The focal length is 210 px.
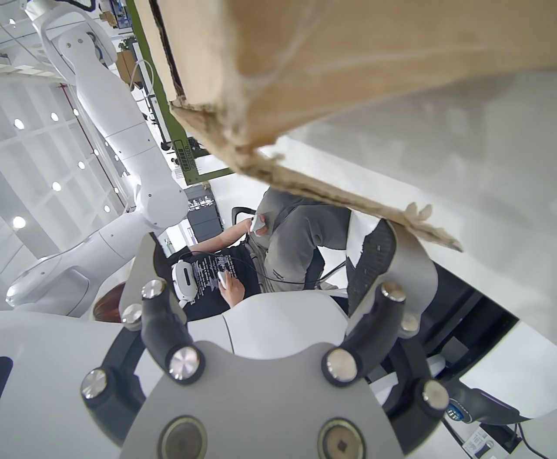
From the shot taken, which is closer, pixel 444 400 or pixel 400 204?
pixel 444 400

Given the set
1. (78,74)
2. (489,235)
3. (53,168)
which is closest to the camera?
(489,235)

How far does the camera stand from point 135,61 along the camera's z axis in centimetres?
140.3

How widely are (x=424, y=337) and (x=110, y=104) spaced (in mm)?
831

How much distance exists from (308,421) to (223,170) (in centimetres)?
80.1

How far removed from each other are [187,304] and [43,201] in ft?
18.40

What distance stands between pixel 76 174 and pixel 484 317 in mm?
7447

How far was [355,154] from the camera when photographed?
0.23 metres

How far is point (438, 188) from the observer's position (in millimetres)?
154

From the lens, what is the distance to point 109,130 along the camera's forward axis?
37.4 cm

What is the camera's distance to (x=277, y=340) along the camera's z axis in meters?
0.28

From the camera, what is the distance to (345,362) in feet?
0.18

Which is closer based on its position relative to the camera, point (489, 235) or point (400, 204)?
point (489, 235)

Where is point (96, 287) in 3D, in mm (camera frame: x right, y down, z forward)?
(-377, 147, 435)

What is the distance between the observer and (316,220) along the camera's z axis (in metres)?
0.64

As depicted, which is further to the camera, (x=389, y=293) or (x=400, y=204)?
(x=400, y=204)

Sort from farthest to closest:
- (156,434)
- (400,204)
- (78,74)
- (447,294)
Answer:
(447,294) → (78,74) → (400,204) → (156,434)

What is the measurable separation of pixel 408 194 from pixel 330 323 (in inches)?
8.29

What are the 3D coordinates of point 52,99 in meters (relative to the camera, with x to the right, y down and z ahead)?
(-5.532, -3.112, 4.812)

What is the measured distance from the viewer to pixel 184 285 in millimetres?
816

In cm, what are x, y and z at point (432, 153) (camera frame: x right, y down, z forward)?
(12.4, -5.1, 14.8)

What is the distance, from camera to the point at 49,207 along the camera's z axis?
13.885 ft

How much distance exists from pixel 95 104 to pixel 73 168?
6878 millimetres
